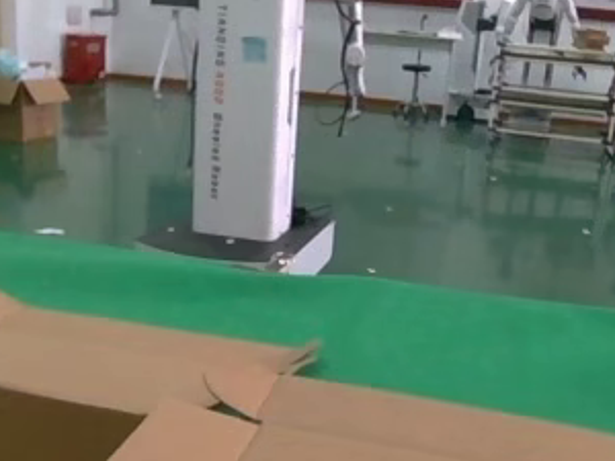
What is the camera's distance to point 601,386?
0.627 m

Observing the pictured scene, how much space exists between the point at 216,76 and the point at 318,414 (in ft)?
6.909

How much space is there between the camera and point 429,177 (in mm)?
4835

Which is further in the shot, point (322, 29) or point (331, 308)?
point (322, 29)

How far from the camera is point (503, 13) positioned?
5966 millimetres

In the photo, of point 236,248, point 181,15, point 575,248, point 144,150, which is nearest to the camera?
point 236,248

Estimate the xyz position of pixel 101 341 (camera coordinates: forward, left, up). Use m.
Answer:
(0.665, 0.166, -0.090)

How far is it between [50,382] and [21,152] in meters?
4.871

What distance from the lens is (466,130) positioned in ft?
20.385

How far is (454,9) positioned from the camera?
6.435 m

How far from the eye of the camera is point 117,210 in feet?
13.284

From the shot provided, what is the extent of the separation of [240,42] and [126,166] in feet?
8.304

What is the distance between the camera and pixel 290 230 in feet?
9.126

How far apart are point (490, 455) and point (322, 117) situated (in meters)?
5.879

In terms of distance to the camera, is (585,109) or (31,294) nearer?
(31,294)

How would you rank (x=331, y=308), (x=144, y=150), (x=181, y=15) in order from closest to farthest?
(x=331, y=308), (x=144, y=150), (x=181, y=15)

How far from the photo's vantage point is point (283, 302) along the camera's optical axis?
2.550ft

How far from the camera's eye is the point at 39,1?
6.880 m

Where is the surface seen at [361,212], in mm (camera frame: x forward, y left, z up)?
(4078, -280, 91)

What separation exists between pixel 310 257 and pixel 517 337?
6.638 ft

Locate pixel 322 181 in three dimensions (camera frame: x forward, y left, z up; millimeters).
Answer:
(4628, -94, 279)

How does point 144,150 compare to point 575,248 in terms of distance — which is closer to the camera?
point 575,248

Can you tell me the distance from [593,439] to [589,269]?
308.8 centimetres
